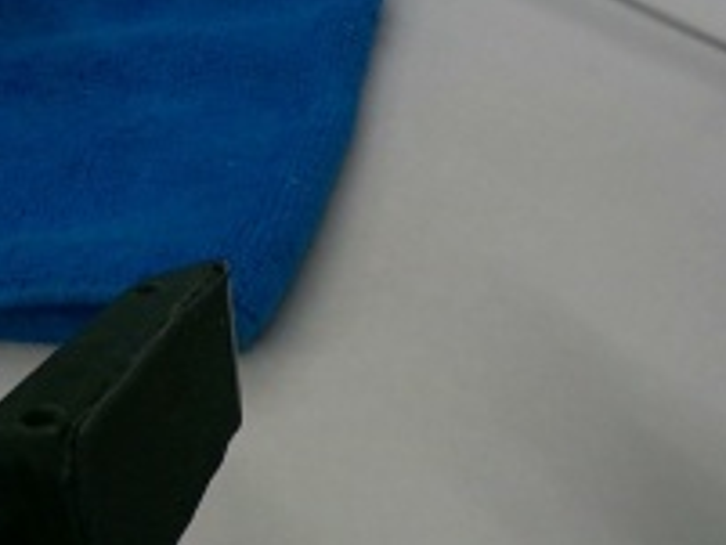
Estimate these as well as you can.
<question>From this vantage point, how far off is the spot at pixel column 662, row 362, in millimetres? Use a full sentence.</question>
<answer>The camera is separated from the spot at pixel column 662, row 362 by 158 mm.</answer>
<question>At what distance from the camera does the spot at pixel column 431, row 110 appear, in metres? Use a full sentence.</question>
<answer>The depth of the spot at pixel column 431, row 110 is 0.222 m.</answer>
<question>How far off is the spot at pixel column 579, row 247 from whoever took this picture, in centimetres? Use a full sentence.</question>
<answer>The spot at pixel column 579, row 247 is at a depth of 18.1 cm.</answer>
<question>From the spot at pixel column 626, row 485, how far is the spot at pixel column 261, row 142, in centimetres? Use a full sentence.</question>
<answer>The distance of the spot at pixel column 626, row 485 from the spot at pixel column 261, row 142 is about 13.0 cm.</answer>
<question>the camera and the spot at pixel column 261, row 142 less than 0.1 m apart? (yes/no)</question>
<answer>No</answer>
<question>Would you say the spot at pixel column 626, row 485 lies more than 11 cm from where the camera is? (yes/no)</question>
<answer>Yes</answer>
